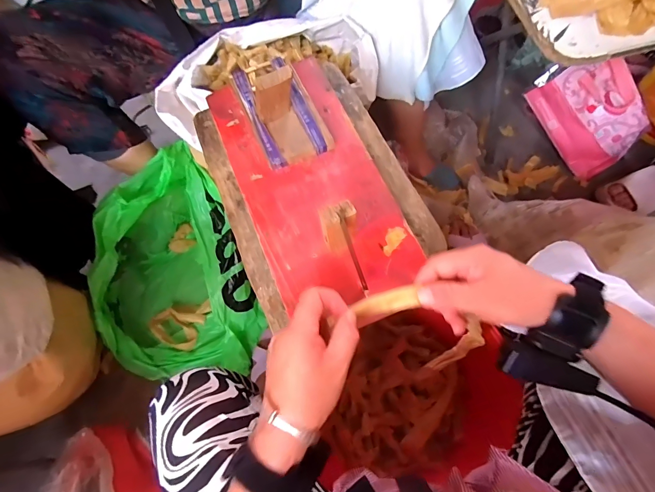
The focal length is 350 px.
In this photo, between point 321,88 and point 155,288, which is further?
point 155,288

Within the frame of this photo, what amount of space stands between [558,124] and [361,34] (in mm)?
568

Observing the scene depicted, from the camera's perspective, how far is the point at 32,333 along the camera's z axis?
0.54m

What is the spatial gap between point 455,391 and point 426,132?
0.59m

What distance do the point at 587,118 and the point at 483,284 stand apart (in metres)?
0.79

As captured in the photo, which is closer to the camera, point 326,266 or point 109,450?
point 326,266

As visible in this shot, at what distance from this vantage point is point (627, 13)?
0.45 m

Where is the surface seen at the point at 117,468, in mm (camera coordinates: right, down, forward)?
(-369, 392, 622)

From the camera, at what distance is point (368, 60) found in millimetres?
623

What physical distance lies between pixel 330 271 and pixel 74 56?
1.780 feet

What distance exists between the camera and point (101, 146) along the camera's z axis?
2.174 ft

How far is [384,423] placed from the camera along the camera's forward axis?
0.57 metres

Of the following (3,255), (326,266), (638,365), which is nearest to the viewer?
(638,365)

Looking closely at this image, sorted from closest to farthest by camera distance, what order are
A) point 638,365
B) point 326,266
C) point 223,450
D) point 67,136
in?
point 638,365
point 223,450
point 326,266
point 67,136

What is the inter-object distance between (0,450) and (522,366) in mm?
939

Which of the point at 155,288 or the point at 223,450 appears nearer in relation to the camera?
the point at 223,450

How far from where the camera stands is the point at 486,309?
0.30 metres

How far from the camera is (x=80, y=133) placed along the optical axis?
0.62m

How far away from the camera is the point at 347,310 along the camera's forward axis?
0.32 m

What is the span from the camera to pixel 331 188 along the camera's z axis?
43.8cm

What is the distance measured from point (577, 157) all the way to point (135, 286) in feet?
3.75

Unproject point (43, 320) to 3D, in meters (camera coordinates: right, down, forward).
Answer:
(-0.456, 0.119, 0.567)

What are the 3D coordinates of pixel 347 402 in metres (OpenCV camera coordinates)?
(0.033, 0.263, 0.591)
